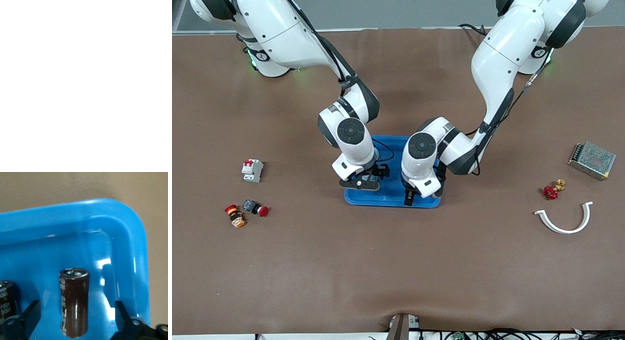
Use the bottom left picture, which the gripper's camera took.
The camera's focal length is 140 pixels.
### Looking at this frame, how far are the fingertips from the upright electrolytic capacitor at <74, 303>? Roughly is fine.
approximately 5 centimeters

